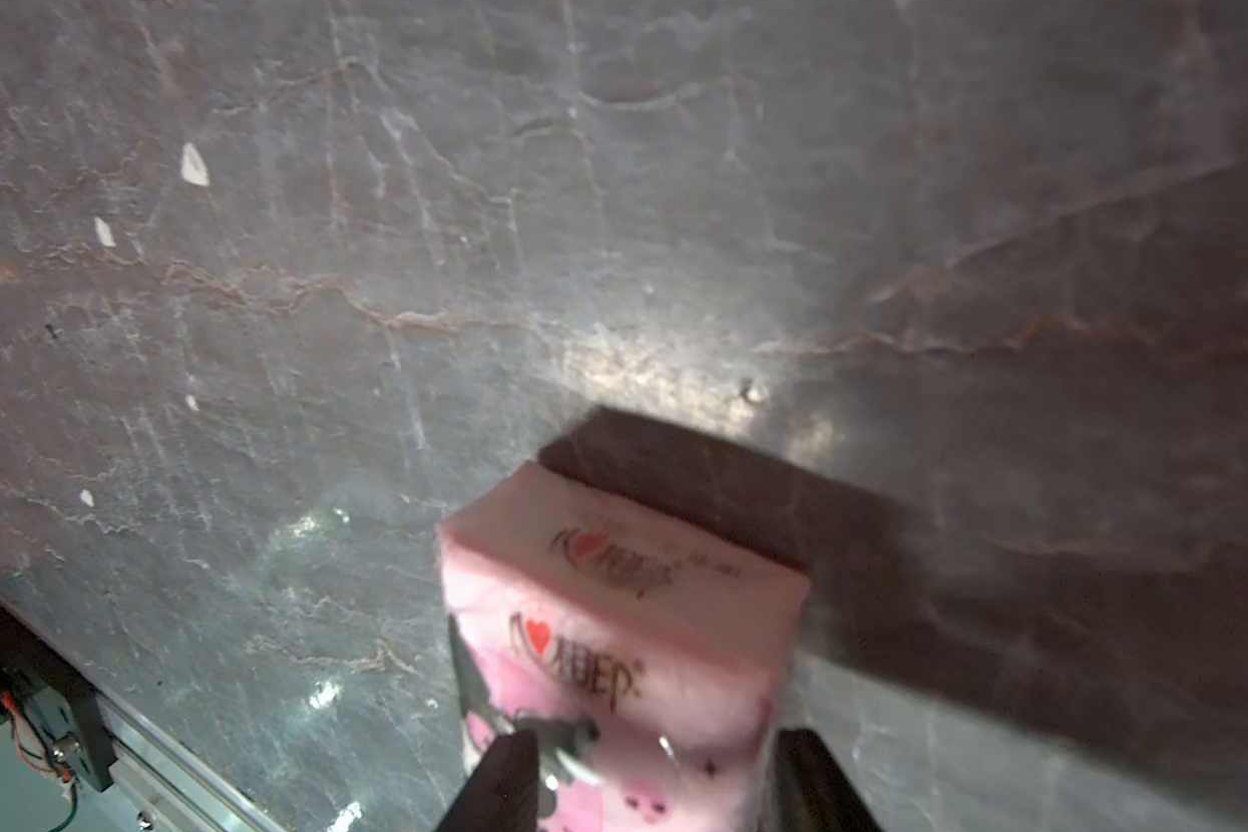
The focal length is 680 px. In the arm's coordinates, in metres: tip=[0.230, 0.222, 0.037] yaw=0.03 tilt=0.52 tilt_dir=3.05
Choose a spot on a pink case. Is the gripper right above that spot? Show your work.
Pink case: pixel (620, 625)
Where the gripper would land: (649, 773)
Offset right in the picture: about -0.006 m
Offset up in the picture: about 0.021 m
Picture right, in the arm's axes = (cos(yaw), sin(yaw)) = (cos(0.03), sin(0.03)) = (1.000, 0.030)
Picture up, in the arm's axes = (-sin(yaw), cos(yaw)) = (-0.030, 1.000)
Move = offset right * picture right + offset up * picture up = -0.006 * (1.000, 0.030) + 0.021 * (-0.030, 1.000) = (-0.007, 0.021) m
Goal = tip + move = (0.230, 0.222) + (-0.007, 0.021) = (0.223, 0.243) m
Length of the move = sqrt((-0.007)^2 + 0.021^2) = 0.022 m
Lined up (within 0.02 m)? 0.022 >= 0.02, so no
